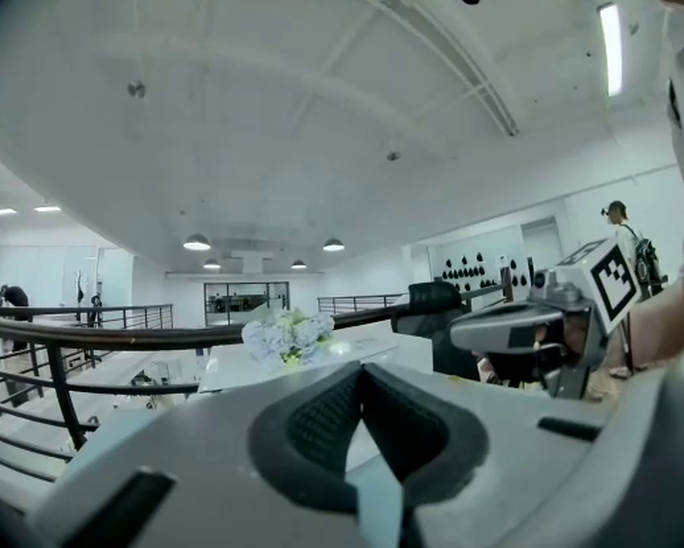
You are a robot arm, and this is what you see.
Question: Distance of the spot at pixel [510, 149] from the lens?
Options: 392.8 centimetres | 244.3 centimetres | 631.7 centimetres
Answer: 244.3 centimetres

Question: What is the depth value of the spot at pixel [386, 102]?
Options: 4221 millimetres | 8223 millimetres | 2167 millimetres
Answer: 2167 millimetres

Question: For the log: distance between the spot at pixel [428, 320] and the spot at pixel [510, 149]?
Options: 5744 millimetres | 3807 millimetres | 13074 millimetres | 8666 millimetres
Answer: 3807 millimetres

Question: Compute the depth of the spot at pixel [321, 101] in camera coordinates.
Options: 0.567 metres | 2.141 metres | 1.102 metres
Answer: 2.141 metres

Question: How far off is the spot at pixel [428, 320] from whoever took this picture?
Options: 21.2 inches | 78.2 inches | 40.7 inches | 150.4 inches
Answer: 40.7 inches

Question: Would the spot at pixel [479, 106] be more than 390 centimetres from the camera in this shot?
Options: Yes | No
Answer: No

